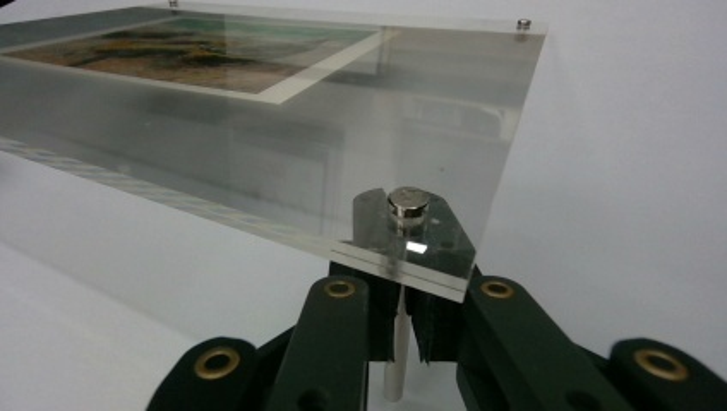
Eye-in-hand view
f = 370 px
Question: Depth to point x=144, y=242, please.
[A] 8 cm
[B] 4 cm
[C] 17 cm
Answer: C

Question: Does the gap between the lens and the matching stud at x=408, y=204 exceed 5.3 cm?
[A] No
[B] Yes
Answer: B

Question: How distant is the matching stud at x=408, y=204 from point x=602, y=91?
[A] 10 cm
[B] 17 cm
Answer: B

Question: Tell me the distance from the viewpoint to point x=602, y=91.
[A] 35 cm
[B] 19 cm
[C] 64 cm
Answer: B

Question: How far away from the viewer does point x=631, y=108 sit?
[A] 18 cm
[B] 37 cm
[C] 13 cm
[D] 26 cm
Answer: A

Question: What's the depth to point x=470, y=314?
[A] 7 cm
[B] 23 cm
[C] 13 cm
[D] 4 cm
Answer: A

